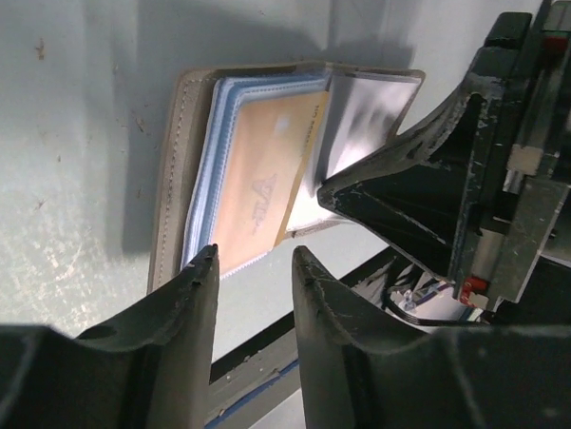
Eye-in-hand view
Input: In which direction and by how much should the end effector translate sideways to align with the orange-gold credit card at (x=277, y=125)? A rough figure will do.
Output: Right 1 centimetre
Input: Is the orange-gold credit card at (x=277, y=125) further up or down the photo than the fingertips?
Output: Up
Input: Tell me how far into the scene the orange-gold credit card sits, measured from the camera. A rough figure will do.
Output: Approx. 16 centimetres
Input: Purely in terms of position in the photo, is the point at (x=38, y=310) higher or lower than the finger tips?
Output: Lower
